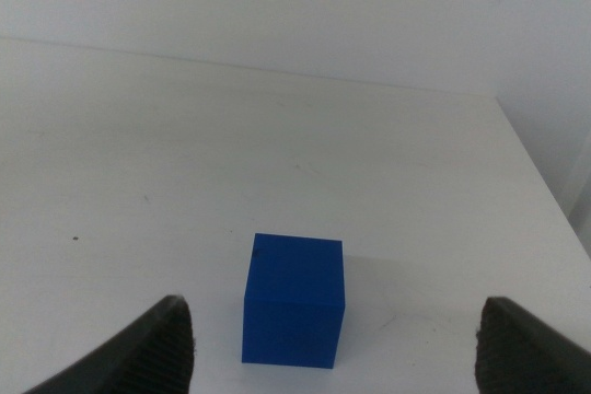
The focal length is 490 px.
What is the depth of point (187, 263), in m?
0.327
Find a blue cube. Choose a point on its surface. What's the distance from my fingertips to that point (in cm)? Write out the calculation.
Where the fingertips would meet: at (335, 333), depth ≈ 11.9 cm
Blue cube: at (293, 298), depth ≈ 23.9 cm
Ahead = object depth − fingertip depth = 23.9 − 11.9 = 12.0 cm
Right of the fingertips ≈ -1.3 cm
Down from the fingertips ≈ 1.6 cm
Total distance = √(ahead² + right² + down²) = √(12.0² + (-1.3)² + 1.6²) = 12.2 cm
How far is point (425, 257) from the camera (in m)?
0.357
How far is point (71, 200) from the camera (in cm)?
36.7
